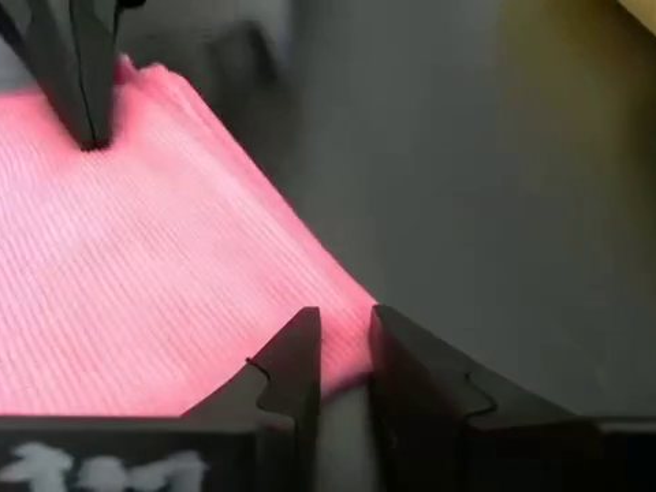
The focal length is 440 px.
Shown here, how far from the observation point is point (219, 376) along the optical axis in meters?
0.113

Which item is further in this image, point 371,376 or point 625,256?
point 625,256

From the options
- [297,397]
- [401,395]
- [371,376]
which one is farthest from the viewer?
[371,376]

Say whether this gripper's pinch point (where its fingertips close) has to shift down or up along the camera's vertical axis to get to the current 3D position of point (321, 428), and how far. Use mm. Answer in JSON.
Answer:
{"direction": "down", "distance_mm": 26}

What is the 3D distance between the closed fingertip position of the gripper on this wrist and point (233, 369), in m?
0.032

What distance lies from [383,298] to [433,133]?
0.073m

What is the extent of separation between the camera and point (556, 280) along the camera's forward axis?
0.136 m

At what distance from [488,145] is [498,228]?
3.8 centimetres

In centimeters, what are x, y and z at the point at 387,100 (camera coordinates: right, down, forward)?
(2.3, -5.8, 17.9)

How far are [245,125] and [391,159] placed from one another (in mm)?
57

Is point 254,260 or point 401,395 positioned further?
point 254,260

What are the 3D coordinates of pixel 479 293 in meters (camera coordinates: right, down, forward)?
(0.044, 0.014, 0.133)

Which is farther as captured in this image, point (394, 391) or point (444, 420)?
point (394, 391)

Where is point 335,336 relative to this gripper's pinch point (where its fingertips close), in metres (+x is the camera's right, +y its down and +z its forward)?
(-0.002, 0.005, 0.010)

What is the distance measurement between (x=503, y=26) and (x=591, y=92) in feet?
0.173

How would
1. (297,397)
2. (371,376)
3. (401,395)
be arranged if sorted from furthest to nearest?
(371,376)
(401,395)
(297,397)

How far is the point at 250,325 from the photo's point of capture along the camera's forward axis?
12.1cm

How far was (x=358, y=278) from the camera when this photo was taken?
13.4 cm

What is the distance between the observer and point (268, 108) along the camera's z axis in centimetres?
17.5

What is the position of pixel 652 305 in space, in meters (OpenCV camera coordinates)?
(0.093, 0.017, 0.133)

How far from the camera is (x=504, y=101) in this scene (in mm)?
180

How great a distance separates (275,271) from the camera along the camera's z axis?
131 millimetres

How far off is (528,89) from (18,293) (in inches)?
7.74

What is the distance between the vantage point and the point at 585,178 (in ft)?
0.522

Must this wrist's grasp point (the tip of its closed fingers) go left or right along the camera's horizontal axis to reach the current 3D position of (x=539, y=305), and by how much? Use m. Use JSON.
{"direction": "right", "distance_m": 0.057}

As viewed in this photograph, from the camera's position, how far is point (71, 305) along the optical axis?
0.121 metres

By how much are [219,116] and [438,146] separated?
8.4cm
